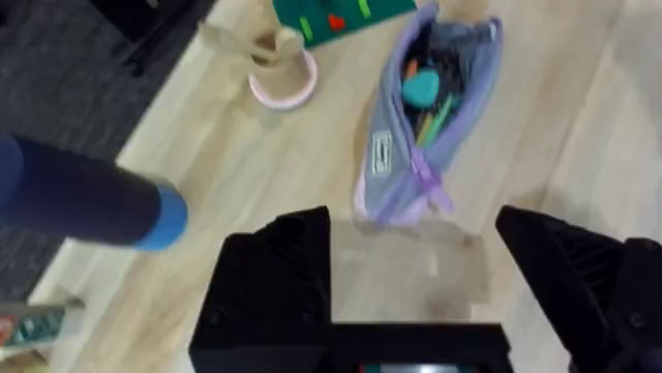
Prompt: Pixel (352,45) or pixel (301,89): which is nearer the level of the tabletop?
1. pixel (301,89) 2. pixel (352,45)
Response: 2

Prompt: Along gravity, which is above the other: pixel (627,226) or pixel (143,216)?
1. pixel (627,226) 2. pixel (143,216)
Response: 2

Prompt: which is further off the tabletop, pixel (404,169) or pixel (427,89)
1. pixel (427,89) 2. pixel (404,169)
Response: 2

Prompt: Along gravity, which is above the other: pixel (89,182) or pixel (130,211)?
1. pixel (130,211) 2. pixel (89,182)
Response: 2

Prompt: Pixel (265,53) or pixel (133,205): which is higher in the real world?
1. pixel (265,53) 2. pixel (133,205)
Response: 2

